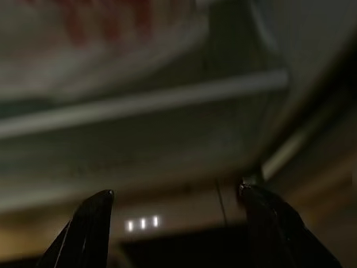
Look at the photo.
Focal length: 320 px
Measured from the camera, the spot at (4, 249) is 49 cm away.
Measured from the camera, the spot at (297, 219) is 9 cm away.
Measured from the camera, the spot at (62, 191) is 45 cm away.
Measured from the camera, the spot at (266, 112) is 37 cm away.
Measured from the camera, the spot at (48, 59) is 27 cm away.
